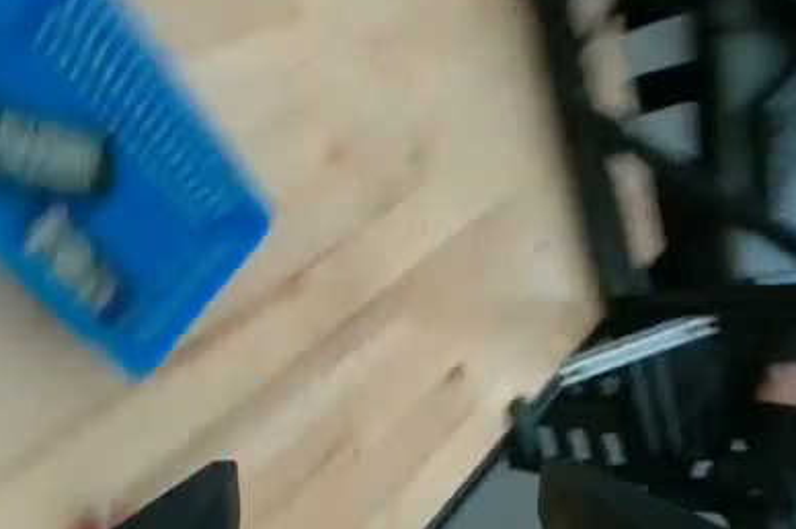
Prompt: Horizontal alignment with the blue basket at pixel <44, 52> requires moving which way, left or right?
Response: left

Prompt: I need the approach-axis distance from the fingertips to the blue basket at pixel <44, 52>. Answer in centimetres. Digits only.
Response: 24.4

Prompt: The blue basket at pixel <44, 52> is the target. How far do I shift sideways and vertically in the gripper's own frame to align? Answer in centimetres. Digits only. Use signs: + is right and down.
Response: (-14.3, -8.8)

